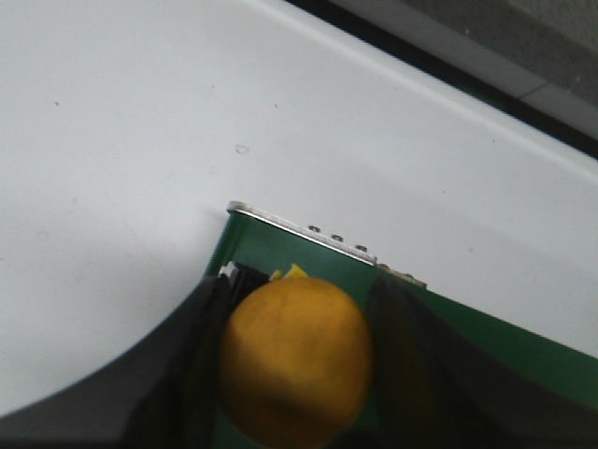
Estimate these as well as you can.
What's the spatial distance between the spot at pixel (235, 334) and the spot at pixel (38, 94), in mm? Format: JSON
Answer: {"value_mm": 242}
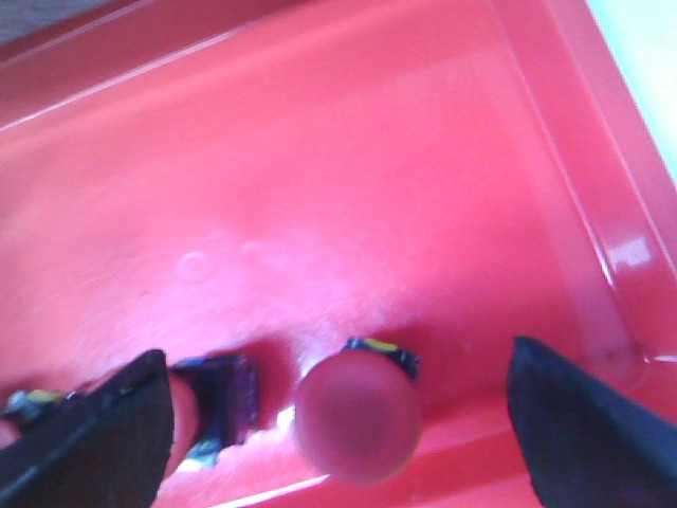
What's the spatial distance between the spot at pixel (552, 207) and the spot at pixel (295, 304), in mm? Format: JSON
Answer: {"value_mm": 118}
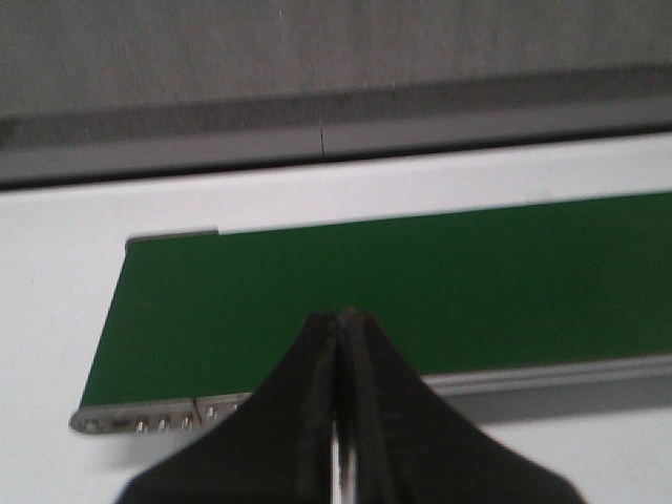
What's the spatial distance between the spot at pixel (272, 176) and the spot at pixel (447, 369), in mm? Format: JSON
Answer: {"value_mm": 344}
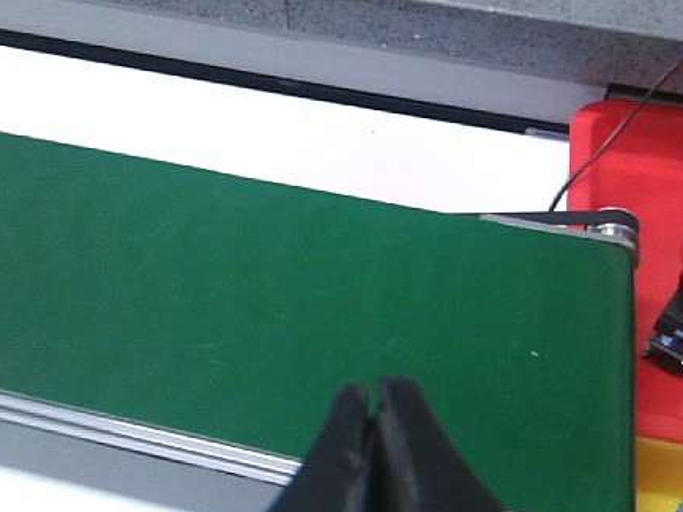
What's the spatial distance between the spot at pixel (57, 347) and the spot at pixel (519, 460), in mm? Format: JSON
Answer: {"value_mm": 196}
